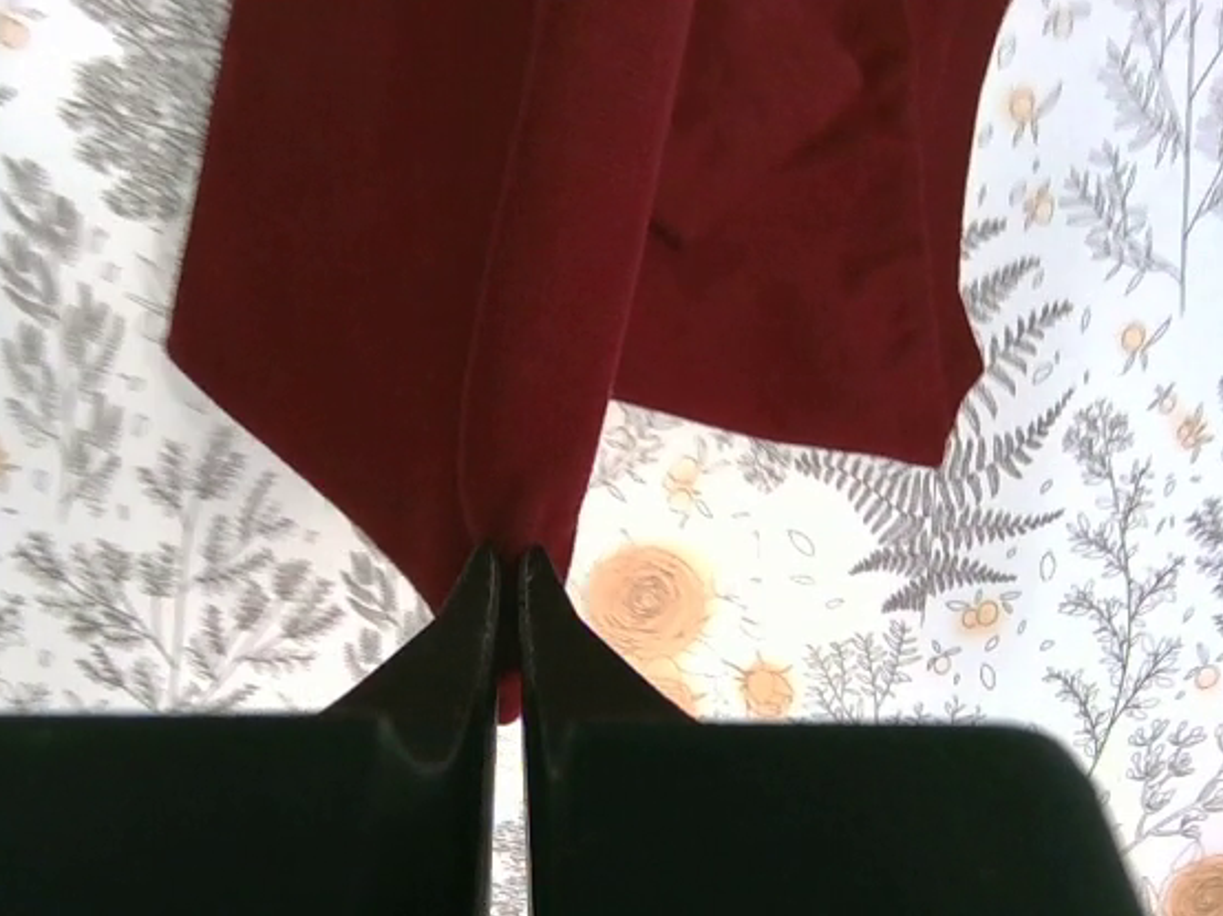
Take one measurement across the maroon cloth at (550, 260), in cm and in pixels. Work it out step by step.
Real span ≈ 24.1 cm
Opposite edges: (186, 260), (956, 260)
Span in pixels = 956 − 186 = 770 px
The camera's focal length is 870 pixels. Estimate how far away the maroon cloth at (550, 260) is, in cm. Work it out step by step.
Distance from the camera = focal length × real span / span in pixels = 870 × 24.1 / 770 = 27.2 cm
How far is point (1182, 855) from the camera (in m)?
0.335
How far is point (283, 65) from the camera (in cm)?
23.9
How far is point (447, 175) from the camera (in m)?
0.213
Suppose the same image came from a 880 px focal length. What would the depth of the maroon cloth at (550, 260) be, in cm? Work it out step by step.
Distance from the camera = focal length × real span / span in pixels = 880 × 24.1 / 770 = 27.5 cm
